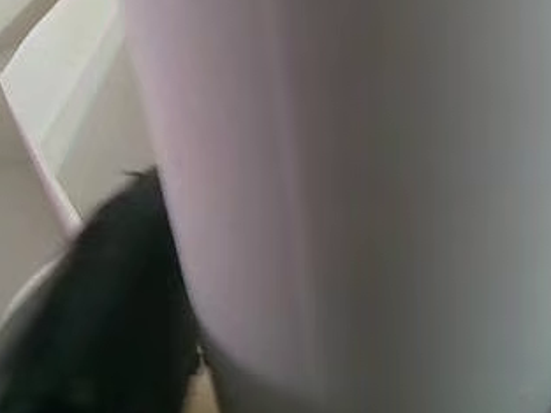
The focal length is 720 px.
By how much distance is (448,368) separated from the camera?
0.198 feet

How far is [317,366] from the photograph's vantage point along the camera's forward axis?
2.47 inches

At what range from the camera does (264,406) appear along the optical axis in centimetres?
7.0

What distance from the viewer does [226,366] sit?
0.232ft

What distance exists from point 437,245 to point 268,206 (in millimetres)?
14

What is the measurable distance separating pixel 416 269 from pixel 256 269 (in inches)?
0.53

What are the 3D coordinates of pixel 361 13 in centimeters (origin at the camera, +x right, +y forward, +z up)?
(0.6, 5.1, 1.4)

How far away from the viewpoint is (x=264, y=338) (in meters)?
0.064

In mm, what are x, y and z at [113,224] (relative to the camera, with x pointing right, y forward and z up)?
(-16, 74, -2)

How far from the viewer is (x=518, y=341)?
61mm

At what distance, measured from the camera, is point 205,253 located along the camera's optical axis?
6.5cm

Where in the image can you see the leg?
(368, 53)

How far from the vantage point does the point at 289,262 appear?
5.9cm
